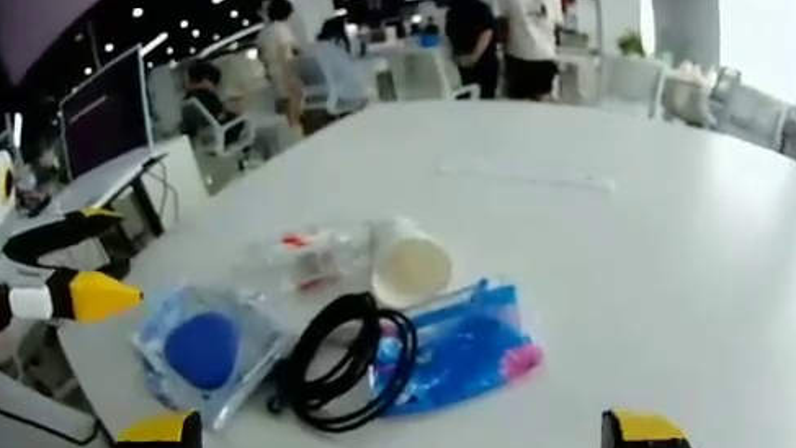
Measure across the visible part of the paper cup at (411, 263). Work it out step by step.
Actual size ≈ 6.6 cm
Edge pixels: (375, 263), (451, 263)
Apparent size = 451 − 375 = 76 px
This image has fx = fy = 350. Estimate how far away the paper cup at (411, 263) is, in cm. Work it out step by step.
Depth = focal length × actual size ÷ apparent size = 350 × 6.6 ÷ 76 = 30.4 cm
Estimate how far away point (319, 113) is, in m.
2.750
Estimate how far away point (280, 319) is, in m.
0.321
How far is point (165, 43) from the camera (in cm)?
334.2
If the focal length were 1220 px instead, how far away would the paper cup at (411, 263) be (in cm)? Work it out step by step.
Depth = focal length × actual size ÷ apparent size = 1220 × 6.6 ÷ 76 = 105.9 cm
